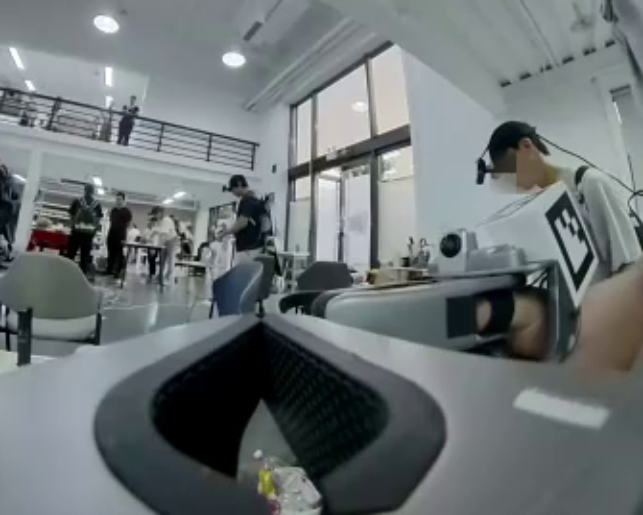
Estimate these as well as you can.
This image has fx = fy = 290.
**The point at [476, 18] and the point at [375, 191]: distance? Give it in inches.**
My estimate is 127.0 inches.

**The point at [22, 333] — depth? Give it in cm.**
Depth: 56.6 centimeters.

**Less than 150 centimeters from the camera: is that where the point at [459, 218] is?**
Nope

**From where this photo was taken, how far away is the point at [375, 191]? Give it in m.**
Maybe 4.829 meters.

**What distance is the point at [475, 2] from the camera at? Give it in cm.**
Somewhere near 154.0 centimeters.

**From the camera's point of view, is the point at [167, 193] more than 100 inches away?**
Yep

